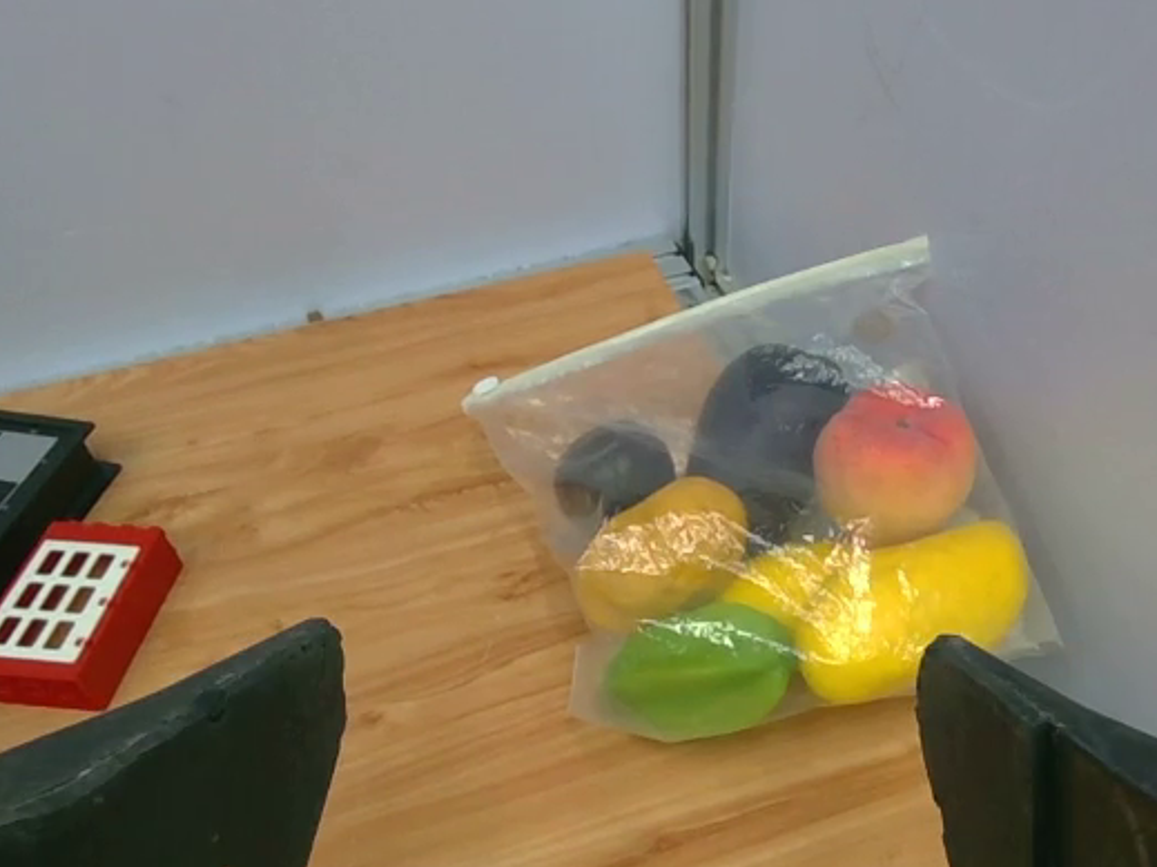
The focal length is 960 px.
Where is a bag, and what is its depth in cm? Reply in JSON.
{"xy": [736, 451], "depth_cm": 48.3}
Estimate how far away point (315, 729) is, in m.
0.135
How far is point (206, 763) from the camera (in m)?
0.104
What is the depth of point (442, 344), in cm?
66.4
